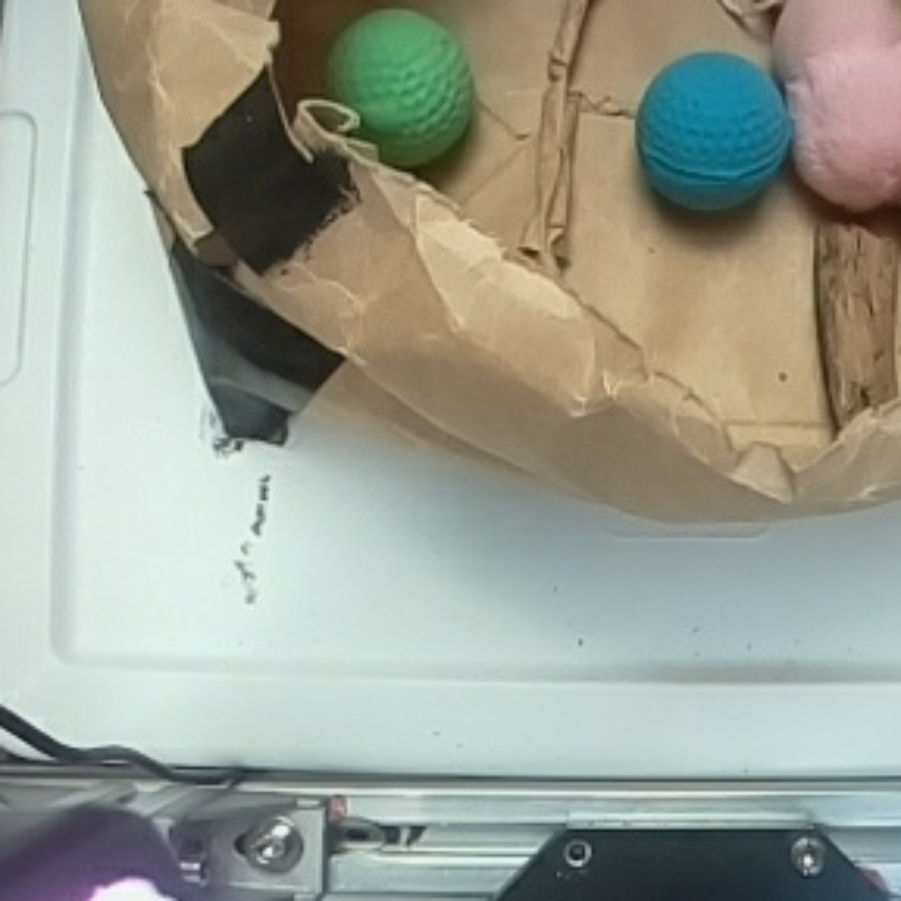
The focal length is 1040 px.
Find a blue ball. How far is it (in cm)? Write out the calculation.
Location: (717, 136)
Edges: (714, 51), (714, 214)
Size in the image = 214 - 51 = 163 px
Real size ≈ 4.2 cm
Depth = focal length * real size / size in the image = 1040 * 4.2 / 163 = 26.8 cm
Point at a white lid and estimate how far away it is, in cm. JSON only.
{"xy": [692, 602], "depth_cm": 28.3}
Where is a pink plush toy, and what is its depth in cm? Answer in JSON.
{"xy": [858, 89], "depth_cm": 26.2}
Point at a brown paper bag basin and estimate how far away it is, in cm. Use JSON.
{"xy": [627, 414], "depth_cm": 16.8}
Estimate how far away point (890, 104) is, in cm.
25.9
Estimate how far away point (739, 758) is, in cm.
28.0
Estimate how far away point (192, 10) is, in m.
0.188
